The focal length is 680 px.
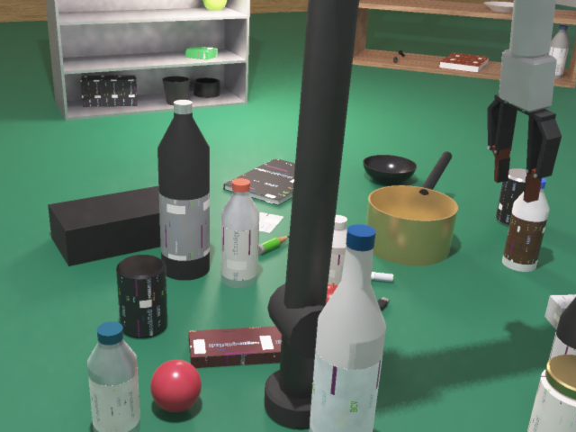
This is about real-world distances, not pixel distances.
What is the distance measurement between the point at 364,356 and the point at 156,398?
28.9cm

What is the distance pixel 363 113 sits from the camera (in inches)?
87.29

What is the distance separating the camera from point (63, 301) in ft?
3.640

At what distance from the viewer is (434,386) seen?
0.964 metres

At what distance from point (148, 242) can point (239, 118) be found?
90.7 centimetres

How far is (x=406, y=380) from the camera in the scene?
0.974 m

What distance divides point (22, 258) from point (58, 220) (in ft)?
0.338

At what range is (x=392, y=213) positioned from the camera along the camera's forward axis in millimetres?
1417

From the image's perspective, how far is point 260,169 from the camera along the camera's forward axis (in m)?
1.671

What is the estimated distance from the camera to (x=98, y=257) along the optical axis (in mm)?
1242

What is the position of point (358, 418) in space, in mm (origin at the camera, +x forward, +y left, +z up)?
(776, -80, -230)

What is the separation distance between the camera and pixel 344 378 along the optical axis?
751 mm

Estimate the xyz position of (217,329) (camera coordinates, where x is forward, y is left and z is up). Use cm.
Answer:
(102.5, 10.7, -17.3)

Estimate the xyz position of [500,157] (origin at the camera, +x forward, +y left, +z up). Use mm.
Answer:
(905, -279, 76)

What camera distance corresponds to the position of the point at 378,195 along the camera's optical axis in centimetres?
137.9

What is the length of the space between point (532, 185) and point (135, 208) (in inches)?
28.92

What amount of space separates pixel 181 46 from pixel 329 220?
1668mm
